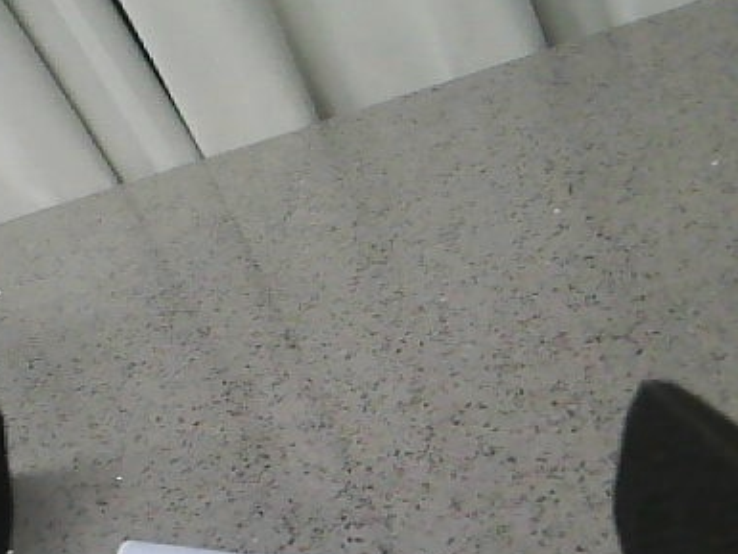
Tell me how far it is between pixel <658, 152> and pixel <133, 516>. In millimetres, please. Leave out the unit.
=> 301
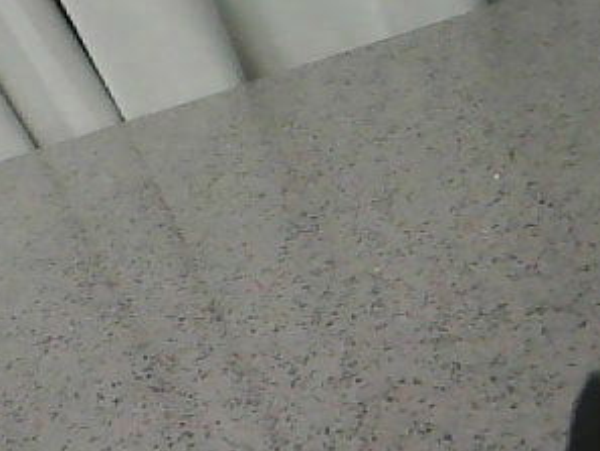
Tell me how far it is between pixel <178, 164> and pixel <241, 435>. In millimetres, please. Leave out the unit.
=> 262
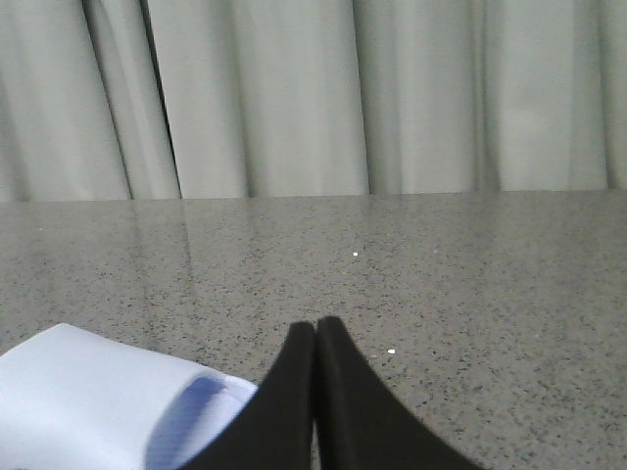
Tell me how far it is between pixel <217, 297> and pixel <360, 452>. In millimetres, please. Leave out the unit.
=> 332
